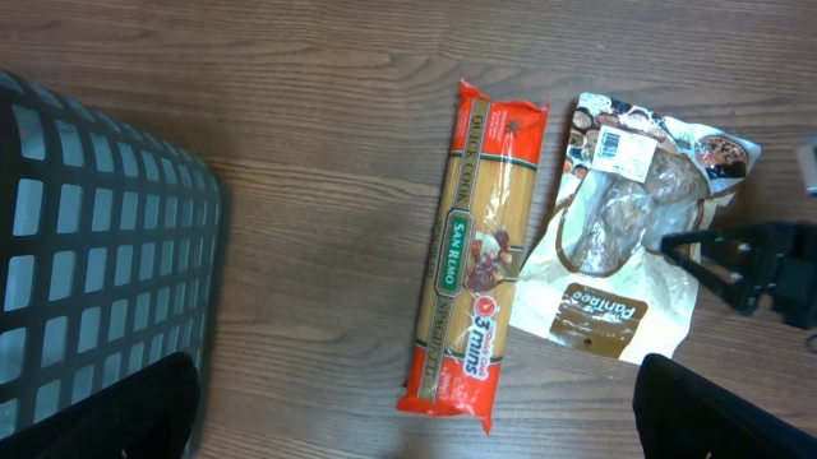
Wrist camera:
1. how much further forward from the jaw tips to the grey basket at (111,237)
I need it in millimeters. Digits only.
151
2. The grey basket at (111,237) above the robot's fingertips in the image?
yes
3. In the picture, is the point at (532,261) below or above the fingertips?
above
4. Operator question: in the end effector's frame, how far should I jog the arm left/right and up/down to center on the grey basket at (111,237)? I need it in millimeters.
181 to the left / 41 down
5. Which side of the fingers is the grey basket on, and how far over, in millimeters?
181 to the left
